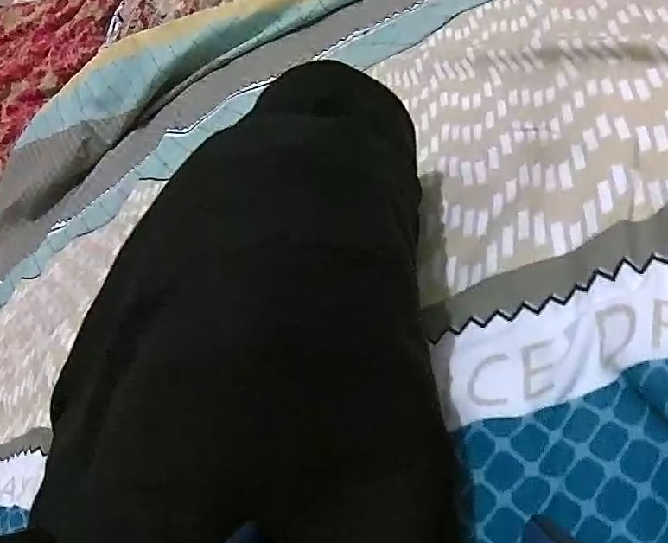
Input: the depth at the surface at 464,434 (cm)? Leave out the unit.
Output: 18.4
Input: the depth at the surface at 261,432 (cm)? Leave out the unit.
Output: 14.8
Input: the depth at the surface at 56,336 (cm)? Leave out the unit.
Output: 45.7
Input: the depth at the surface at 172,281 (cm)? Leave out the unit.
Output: 18.1
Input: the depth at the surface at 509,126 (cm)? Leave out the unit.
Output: 28.6
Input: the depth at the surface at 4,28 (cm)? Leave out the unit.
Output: 116.2
